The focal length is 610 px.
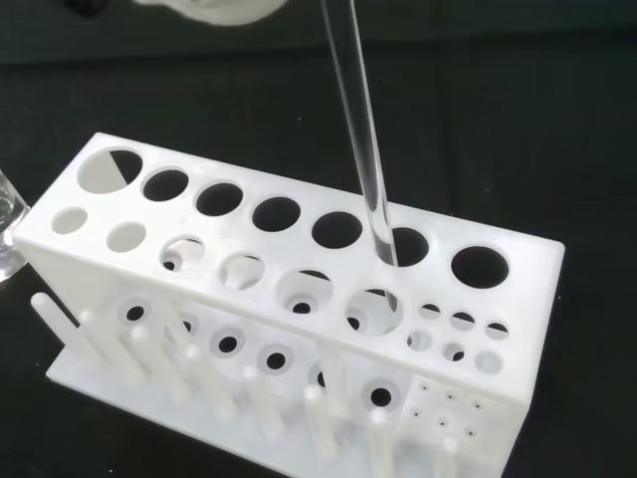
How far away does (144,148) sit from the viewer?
0.977 feet

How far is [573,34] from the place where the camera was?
455 mm

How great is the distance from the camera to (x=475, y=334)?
0.219 metres

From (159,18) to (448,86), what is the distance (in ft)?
0.846

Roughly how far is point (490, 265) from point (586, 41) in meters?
0.220

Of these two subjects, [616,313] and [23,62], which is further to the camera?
[23,62]

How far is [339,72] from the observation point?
0.168m

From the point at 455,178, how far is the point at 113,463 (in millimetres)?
251

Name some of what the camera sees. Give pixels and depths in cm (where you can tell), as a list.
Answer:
- glass rod (359,140)
- white rack (300,329): 22.7 cm

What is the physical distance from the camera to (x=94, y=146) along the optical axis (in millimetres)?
303

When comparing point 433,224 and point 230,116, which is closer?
point 433,224

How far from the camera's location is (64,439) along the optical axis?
1.000 feet

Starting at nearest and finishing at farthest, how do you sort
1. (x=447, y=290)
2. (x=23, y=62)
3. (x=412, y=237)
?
(x=447, y=290) < (x=412, y=237) < (x=23, y=62)

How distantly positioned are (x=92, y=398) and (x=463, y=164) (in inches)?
10.10

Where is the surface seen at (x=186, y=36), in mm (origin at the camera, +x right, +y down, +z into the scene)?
(-111, -168, 504)

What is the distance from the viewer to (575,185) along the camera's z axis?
0.369 meters

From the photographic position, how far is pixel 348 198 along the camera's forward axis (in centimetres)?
26.4

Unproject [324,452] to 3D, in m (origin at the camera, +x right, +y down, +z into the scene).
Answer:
(0.002, 0.096, 0.276)
